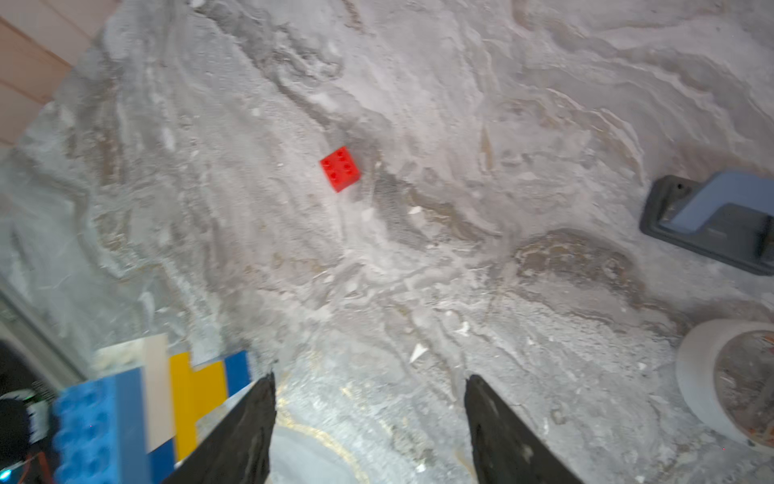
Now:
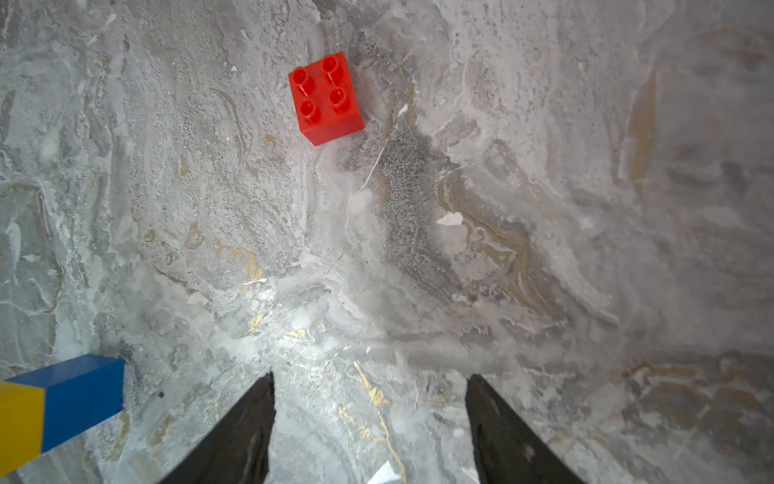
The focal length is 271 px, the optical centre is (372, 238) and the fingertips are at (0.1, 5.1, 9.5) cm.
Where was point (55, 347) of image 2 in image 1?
[193, 361]
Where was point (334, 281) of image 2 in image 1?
[365, 259]
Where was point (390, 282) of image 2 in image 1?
[394, 250]
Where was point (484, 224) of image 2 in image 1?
[432, 208]
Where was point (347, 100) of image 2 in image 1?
[352, 167]
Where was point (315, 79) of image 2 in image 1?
[334, 161]
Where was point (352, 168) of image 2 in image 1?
[360, 199]
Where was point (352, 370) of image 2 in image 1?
[387, 302]
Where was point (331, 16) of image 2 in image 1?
[329, 128]
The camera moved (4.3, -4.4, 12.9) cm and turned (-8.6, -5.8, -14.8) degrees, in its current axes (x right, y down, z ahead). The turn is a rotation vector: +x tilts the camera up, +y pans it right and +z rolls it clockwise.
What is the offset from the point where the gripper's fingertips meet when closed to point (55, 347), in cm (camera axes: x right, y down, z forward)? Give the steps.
Match in image 1: (193, 361)
Lens distortion: small
Without the rotation = (193, 361) rotated by (8.6, 5.8, 14.8) degrees = (219, 269)
Shift in x = 219 - 55 = 164 px
Pixels from centre = 219 - 372 = -153 px
Depth = (focal length * move right - pixels from centre * move ahead) / shift = (271 * 4.3 - (-153) * 12.9) / 164 = (1165.3 - (-1973.7)) / 164 = 3139 / 164 = 19.1 cm
Right of the camera: about -22.4 cm
Down from the camera: about 7.2 cm
Offset = (right, down, depth) - fingertips = (-22.4, 7.2, 19.1) - (0.1, 5.1, 9.5) = (-22.5, 2.1, 9.6) cm
Between the fingers? no
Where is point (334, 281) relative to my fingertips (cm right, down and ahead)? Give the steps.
Match in image 1: (365, 259)
Lens distortion: small
Without the rotation = (365, 259) rotated by (8.6, 5.8, 14.8) degrees = (392, 220)
Shift in y = 220 - 281 = -61 px
Pixels from centre = 220 - 238 = -18 px
Depth = (focal length * move down - pixels from centre * move ahead) / shift = (271 * (-4.4) - (-18) * 12.9) / (-61) = (-1192.4 - (-232.2)) / (-61) = -960.2 / (-61) = 15.7 cm
Right of the camera: about -2.2 cm
Down from the camera: about 2.3 cm
Offset = (right, down, depth) - fingertips = (-2.2, 2.3, 15.7) - (0.1, 5.1, 9.5) = (-2.3, -2.8, 6.2) cm
Between the fingers? no
